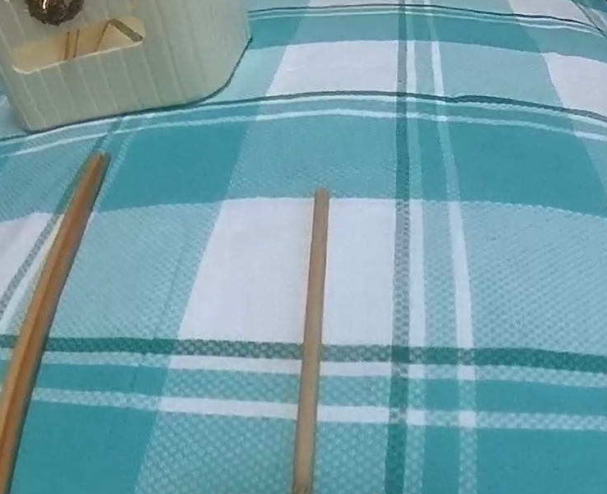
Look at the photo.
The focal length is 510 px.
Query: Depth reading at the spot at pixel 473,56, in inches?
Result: 12.4 inches.
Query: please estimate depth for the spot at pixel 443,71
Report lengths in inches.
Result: 11.8 inches.
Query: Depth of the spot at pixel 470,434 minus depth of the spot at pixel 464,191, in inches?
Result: -3.0 inches.
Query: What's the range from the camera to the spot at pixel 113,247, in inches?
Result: 8.5 inches.
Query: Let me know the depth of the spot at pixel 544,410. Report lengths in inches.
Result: 5.5 inches.
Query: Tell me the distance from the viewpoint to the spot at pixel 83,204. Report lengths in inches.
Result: 9.4 inches.
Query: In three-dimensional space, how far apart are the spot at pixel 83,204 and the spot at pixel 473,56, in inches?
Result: 10.2 inches.
